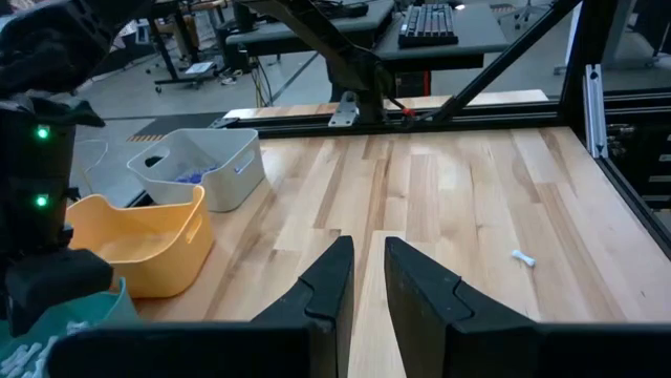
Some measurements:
I'd like the distance from the camera to pixel (x=369, y=225). In m, please. Leave out the unit. Answer: 0.469
What is the direct line distance between the grey bin near (x=199, y=163) and the small white trinket near (x=523, y=257)? In m, please. Leave out the unit. Answer: 0.576
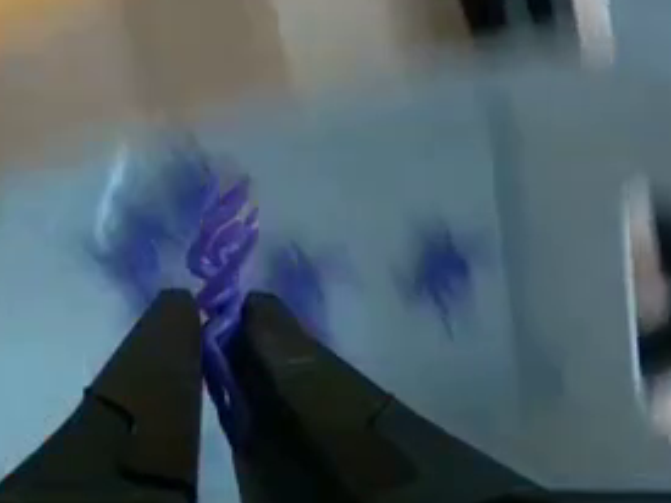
I'd like the distance from the camera to pixel (x=584, y=308). In m, please. Leave out the unit. Answer: 0.227
What is the direct line distance between pixel (x=237, y=86) and pixel (x=8, y=260)? In m, please. Leave out the unit. Answer: 0.078
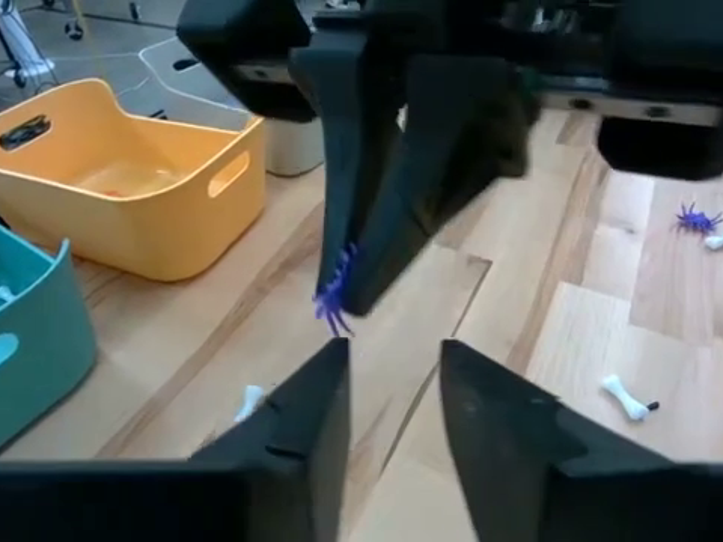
I'd like the distance from the camera to pixel (x=324, y=371). In m, please. Leave out the unit. Answer: 0.087
What is the direct line distance between the trinket near (x=336, y=295) and pixel (x=393, y=435)? In m, please. Leave out the unit. Answer: 0.121
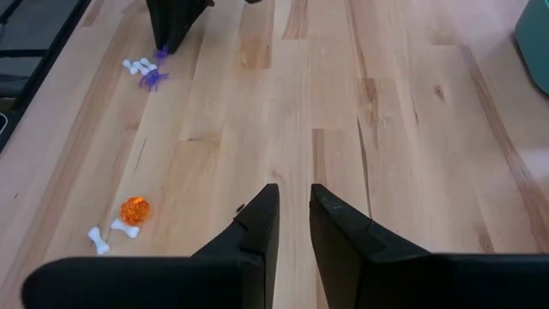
I'd like the distance from the camera to the orange pumpkin near (x=134, y=210). In m, please. Leave out the unit. Answer: 0.235
What is the direct line distance between pixel (x=292, y=193) and the orange pumpkin near (x=134, y=210)? In m, please. Leave out the unit. Answer: 0.134
